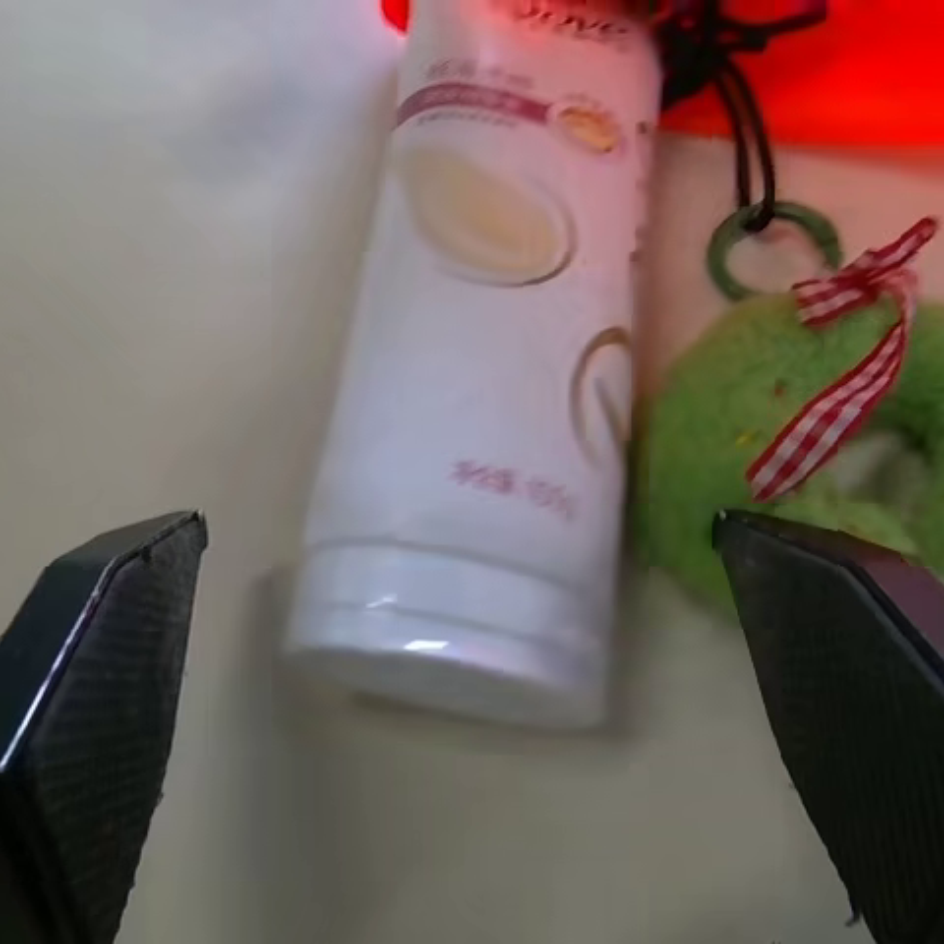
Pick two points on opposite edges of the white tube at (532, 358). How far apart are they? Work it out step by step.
True span: about 4.3 cm
Edges: (351, 342), (631, 368)
Apparent span = sqrt((631 - 351)^2 + (368 - 342)^2) = 281 px
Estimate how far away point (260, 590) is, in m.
0.120
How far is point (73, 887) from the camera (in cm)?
6.2
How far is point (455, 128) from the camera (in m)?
0.129
